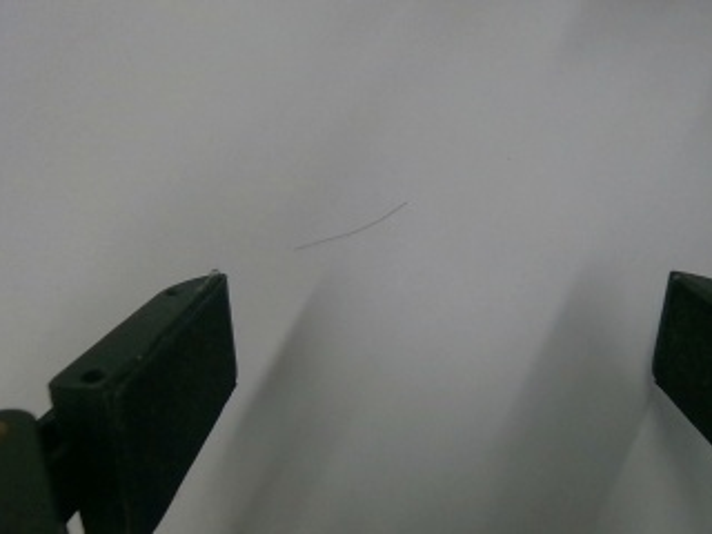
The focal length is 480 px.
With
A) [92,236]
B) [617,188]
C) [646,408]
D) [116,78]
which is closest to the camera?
[646,408]

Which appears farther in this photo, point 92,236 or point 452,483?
point 92,236

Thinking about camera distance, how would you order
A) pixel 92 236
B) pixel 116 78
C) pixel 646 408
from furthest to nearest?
pixel 116 78, pixel 92 236, pixel 646 408

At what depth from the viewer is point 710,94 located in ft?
0.405

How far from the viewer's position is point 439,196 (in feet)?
0.414

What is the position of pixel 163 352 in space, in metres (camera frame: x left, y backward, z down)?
(0.027, -0.071, 0.012)

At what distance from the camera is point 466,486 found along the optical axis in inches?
3.86

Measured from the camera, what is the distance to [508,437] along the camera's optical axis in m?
0.100

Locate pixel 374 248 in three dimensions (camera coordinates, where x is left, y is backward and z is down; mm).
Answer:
(-5, -124, -5)

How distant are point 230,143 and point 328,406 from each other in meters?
0.083

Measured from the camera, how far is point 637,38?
0.135 m

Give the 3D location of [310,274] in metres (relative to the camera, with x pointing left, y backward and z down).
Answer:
(0.011, -0.124, 0.002)

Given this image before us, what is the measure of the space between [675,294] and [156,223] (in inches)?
4.98

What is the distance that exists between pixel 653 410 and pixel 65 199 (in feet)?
0.538

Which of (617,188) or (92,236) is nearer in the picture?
(617,188)

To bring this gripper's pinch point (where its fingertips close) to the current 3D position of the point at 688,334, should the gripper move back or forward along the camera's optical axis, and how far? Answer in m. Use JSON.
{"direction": "back", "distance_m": 0.036}

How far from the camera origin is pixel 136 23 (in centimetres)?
17.5

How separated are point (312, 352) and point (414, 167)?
0.056 m

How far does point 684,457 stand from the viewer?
9.2cm

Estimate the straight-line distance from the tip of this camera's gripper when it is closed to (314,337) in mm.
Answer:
30

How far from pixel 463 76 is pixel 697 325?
0.096 metres

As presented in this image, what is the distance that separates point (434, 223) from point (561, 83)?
0.057 m

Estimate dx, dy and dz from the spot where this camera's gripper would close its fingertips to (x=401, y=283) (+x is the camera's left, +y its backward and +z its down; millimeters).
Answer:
(7, -6, -3)

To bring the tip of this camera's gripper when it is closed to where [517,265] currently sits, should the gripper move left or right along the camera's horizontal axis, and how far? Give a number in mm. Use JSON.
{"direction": "right", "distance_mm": 21}

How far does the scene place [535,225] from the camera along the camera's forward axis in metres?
0.118

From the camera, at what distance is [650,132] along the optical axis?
12.2 cm
